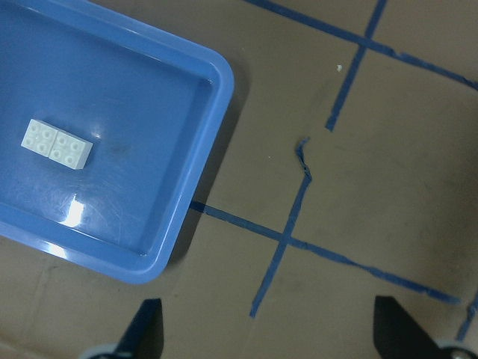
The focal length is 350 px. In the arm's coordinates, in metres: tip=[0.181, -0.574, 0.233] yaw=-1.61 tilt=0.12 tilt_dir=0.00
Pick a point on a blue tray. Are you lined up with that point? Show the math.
Blue tray: at (137, 90)
Spot straight below the gripper: (252, 231)
Error right in the picture ≈ -0.127 m
Error up in the picture ≈ 0.162 m
Picture right, in the arm's axes = (cos(yaw), sin(yaw)) = (cos(-1.61), sin(-1.61)) = (-0.039, -0.999)
Picture up, in the arm's axes = (-sin(yaw), cos(yaw)) = (0.999, -0.039)
Move = error right × picture right + error up × picture up = -0.127 × (-0.039, -0.999) + 0.162 × (0.999, -0.039) = (0.167, 0.121) m
New position = tip + move = (0.181, -0.574) + (0.167, 0.121) = (0.348, -0.453) m
Length of the move = √(0.167² + 0.121²) = 0.206 m
Lined up (within 0.02 m)? 0.206 ≥ 0.02, so no
